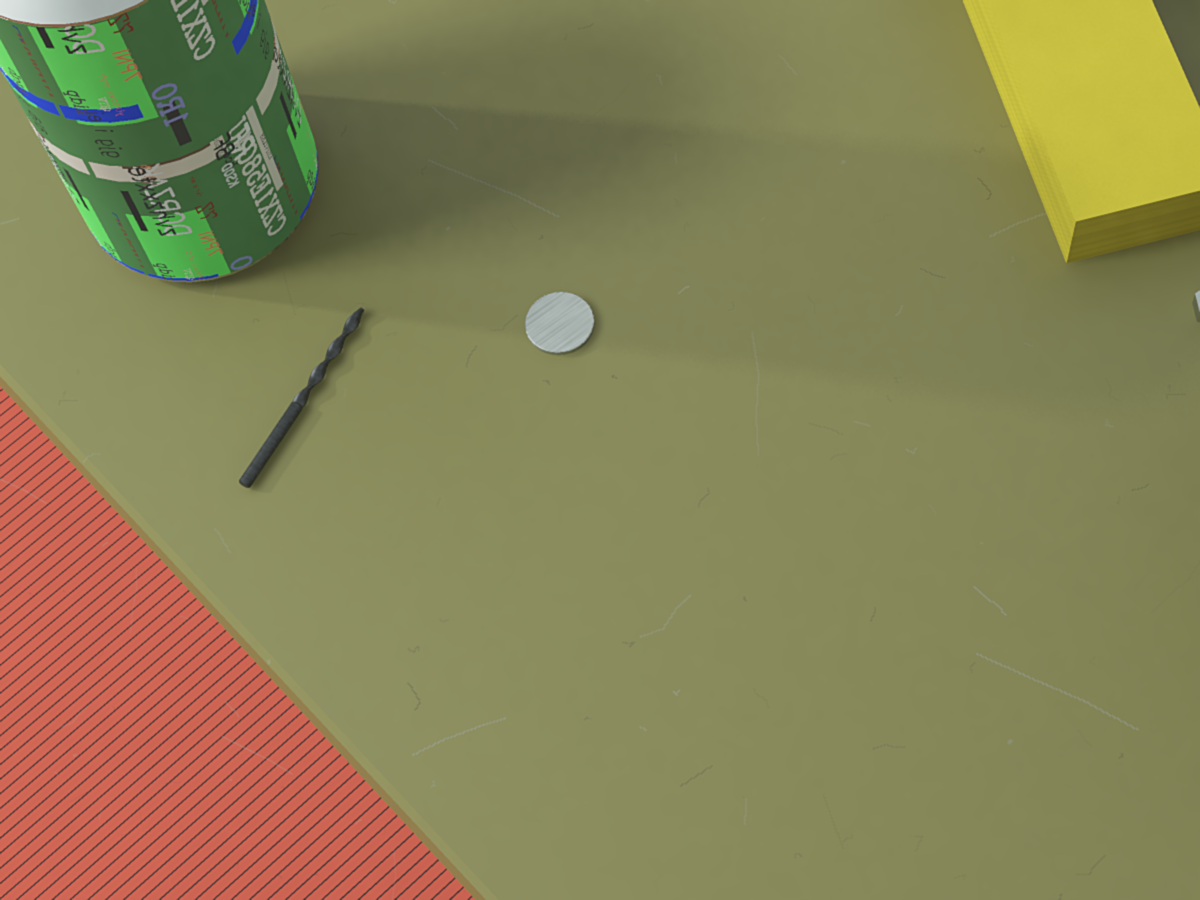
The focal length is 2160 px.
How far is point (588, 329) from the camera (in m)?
0.569
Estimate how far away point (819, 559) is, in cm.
53.8
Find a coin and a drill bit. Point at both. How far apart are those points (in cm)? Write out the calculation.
Coin: pixel (559, 323), depth: about 57.0 cm
Drill bit: pixel (297, 404), depth: about 56.5 cm
Gap in the image plane: about 7.2 cm
Depth gap = 57.0 - 56.5 = 0.5 cm
Straight-line distance = sqrt(gap in the image plane^2 + depth gap^2) = sqrt(7.2^2 + 0.5^2) = 7.2 cm
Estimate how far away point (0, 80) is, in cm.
62.3
